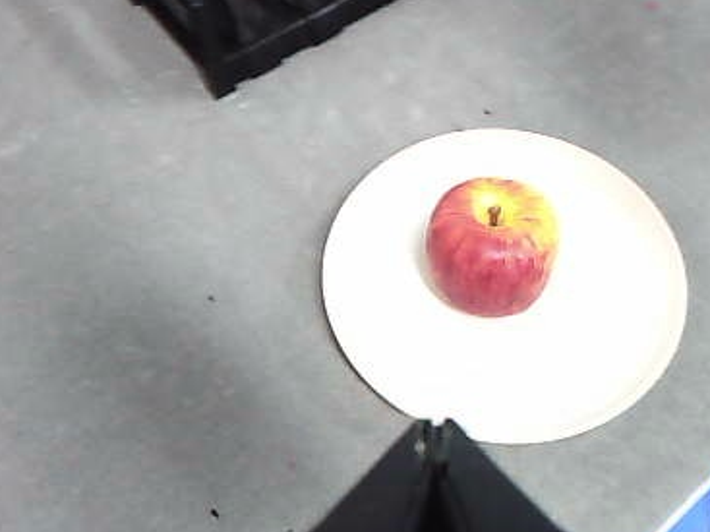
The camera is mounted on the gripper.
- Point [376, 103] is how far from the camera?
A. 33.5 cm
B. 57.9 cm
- B.
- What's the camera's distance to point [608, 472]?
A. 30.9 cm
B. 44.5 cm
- B.
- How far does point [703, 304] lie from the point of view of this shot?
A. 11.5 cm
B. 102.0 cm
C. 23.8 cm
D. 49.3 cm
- D.
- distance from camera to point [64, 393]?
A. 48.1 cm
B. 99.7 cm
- A.
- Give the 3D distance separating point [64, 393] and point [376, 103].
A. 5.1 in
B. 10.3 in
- B.
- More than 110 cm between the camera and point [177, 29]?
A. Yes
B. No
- B.
